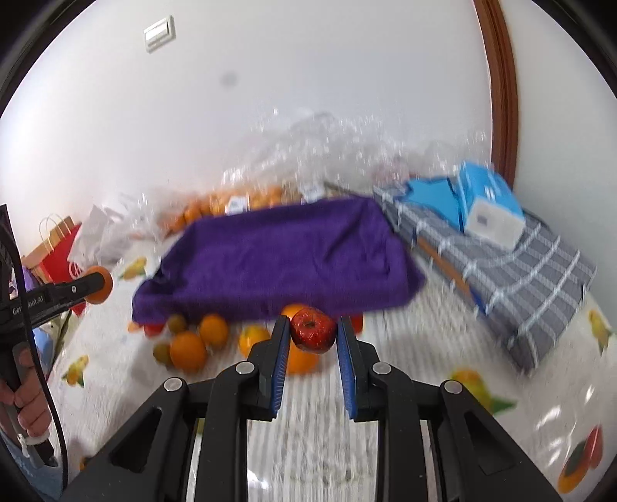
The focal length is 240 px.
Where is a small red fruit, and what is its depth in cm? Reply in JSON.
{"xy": [313, 330], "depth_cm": 10.6}
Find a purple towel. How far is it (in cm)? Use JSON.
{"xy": [335, 256], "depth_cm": 30.5}
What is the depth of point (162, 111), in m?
0.418
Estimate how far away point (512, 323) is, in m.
0.150
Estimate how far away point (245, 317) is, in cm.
23.9
